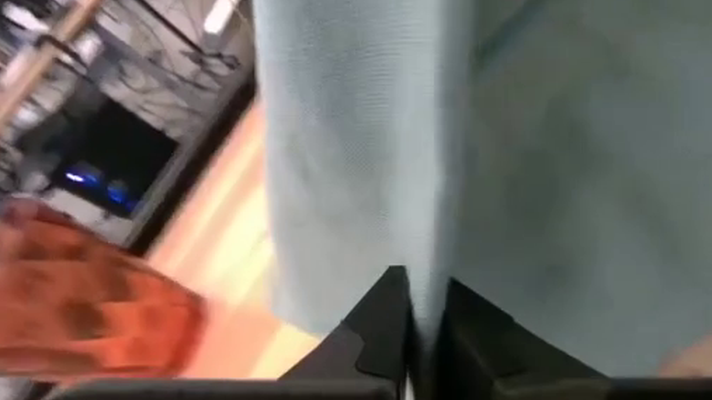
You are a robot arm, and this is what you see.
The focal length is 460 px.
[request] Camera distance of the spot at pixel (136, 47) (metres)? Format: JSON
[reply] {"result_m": 2.52}
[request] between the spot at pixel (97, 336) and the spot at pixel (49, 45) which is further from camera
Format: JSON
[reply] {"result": "spot at pixel (49, 45)"}
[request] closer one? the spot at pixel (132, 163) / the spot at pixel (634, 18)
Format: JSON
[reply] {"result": "spot at pixel (634, 18)"}
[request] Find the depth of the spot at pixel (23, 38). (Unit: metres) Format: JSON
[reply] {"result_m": 2.33}
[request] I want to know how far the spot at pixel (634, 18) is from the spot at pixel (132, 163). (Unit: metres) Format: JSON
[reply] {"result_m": 2.50}
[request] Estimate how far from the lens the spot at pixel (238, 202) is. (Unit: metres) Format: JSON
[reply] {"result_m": 0.33}
